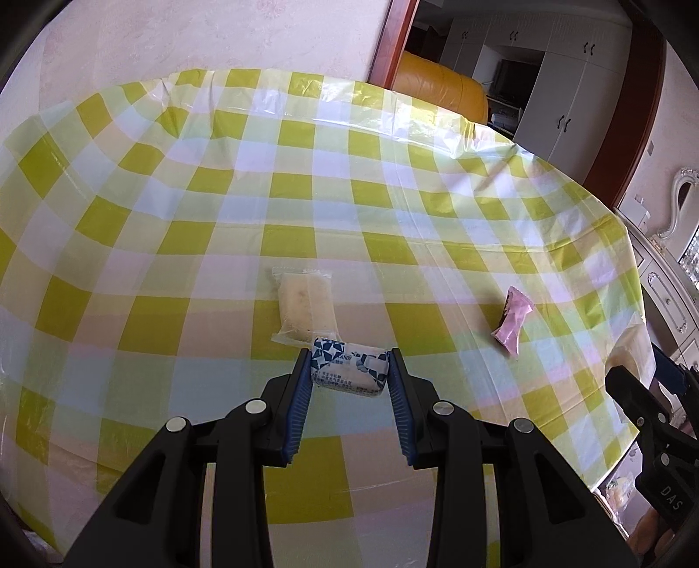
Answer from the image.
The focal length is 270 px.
> I need to know which is nearer the camera, the small blue-and-white candy pack at 349,369 or the pink wrapper at 513,321.
The small blue-and-white candy pack.
> From this vantage point, how far off is the checked tablecloth at 218,209?
27.9 cm.
> Compute the norm of the vector from the small blue-and-white candy pack at 349,369 to the pink wrapper at 513,321.
20.1 cm.
> Pixel 464,269 or pixel 240,380, farther from camera?
Pixel 464,269.
> Pixel 492,415 is how far from the camera?
18.1 cm.
> Tell me the distance from the camera to pixel 529,302.
25.4 cm.
> I need to know if pixel 459,484 is closer than 10 cm to the camera. Reply YES or NO.
YES.
> depth from camera for pixel 267,440
6.3 cm.
